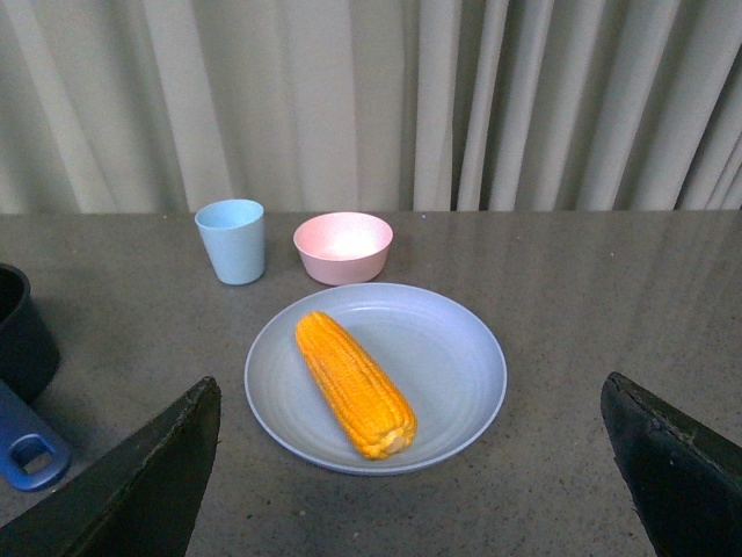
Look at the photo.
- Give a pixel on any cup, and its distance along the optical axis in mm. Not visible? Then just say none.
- (x=230, y=240), 512 mm
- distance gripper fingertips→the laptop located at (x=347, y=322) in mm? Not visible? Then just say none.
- none
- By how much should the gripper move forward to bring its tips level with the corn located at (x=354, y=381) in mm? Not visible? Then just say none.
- 195 mm
